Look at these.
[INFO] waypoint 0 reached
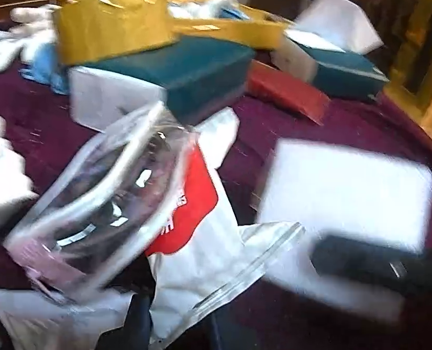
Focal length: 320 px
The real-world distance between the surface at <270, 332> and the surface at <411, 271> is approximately 7.2 cm.
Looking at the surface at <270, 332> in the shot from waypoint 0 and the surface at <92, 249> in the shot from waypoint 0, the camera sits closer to the surface at <92, 249> in the shot from waypoint 0.
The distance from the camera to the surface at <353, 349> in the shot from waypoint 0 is 13.5 cm.
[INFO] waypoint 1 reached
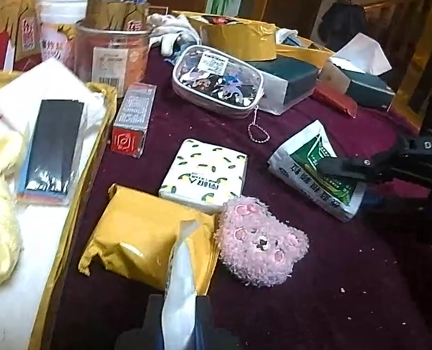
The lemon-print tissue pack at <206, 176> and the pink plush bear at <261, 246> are 7.0 cm apart.
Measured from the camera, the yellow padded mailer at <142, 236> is 16.2 cm away.
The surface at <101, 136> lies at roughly 20.5 cm from the camera.
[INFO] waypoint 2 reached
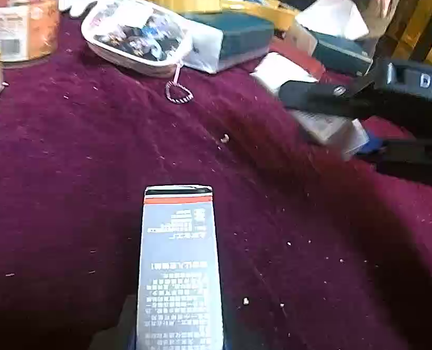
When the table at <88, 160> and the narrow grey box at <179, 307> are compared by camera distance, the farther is the table.
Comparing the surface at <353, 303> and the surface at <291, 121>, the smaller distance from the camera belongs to the surface at <353, 303>.
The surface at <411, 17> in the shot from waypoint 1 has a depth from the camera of 263.2 cm.
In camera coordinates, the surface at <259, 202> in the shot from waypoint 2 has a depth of 20.1 cm.
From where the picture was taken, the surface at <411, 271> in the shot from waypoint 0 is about 9.7 cm away.
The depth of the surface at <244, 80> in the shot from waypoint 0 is 29.7 cm.
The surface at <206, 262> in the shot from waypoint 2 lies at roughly 10.5 cm from the camera.
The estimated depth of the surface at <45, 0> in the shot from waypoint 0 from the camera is 79.6 cm.
